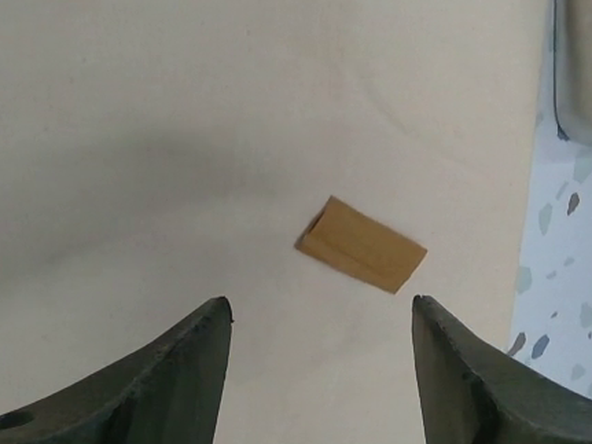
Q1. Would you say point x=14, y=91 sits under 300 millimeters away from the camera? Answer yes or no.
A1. Yes.

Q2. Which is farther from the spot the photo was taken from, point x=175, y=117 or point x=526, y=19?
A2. Point x=526, y=19.

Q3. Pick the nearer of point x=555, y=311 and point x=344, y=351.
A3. Point x=344, y=351.

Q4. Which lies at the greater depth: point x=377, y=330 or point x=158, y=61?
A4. Point x=377, y=330.

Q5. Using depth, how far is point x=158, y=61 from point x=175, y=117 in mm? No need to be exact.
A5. About 18 millimeters.

